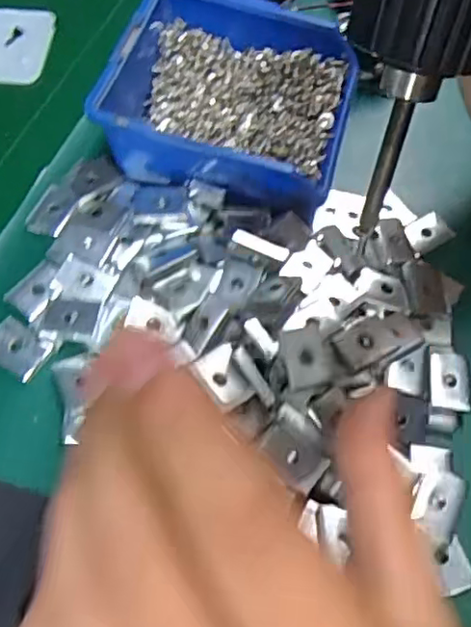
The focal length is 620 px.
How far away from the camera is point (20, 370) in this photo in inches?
11.29

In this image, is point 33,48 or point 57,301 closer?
point 57,301

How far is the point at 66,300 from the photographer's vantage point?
295 mm

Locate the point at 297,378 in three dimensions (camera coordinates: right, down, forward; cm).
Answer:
(2.7, 2.9, 27.4)

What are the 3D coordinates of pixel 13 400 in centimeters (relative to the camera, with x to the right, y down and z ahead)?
(-10.0, 3.9, 28.2)

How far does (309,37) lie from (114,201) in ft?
0.46

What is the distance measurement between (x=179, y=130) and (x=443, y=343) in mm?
179

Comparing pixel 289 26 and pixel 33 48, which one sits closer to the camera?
pixel 289 26

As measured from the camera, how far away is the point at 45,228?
32.2 cm

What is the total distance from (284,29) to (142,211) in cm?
13.0

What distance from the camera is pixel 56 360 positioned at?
29.1cm

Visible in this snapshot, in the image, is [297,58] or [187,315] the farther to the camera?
[297,58]

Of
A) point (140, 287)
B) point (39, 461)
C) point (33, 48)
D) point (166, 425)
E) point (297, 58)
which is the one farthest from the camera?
point (33, 48)

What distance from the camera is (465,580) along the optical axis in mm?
258

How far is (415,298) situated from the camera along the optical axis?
316mm

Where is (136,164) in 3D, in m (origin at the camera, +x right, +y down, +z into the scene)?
(-0.054, -0.082, 0.335)

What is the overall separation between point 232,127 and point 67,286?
0.12 m

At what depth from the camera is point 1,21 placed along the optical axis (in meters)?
0.41

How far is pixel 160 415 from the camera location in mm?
117

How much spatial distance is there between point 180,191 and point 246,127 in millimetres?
51

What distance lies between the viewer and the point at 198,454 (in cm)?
11.3

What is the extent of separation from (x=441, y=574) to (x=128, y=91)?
0.933 feet

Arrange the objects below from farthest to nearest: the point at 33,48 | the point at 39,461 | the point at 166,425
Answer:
the point at 33,48
the point at 39,461
the point at 166,425
